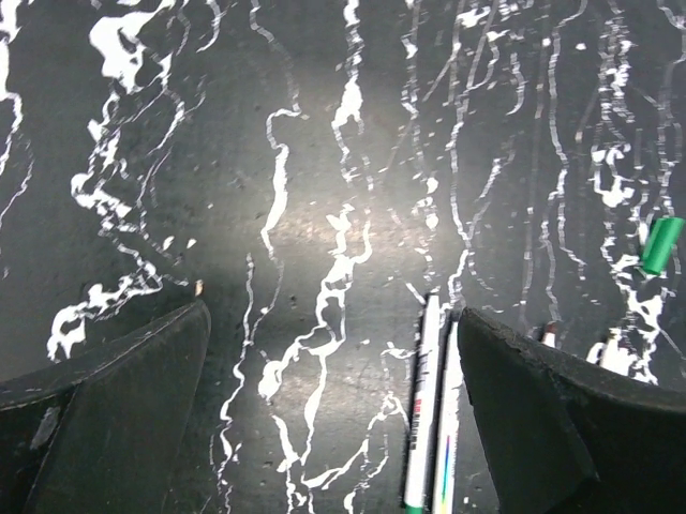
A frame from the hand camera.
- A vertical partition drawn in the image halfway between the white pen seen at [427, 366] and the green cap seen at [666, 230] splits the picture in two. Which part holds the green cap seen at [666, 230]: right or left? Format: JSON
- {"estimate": "right"}
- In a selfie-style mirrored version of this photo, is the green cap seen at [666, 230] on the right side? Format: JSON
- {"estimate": "no"}
